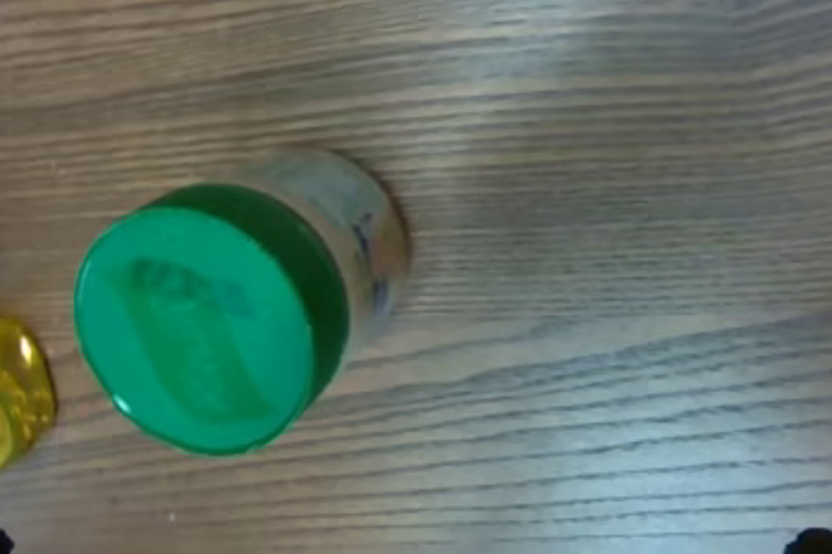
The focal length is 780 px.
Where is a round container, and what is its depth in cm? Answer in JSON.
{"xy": [240, 278], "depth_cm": 17.8}
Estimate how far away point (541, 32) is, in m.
0.222
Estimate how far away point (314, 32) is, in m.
0.240
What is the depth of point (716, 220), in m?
0.226
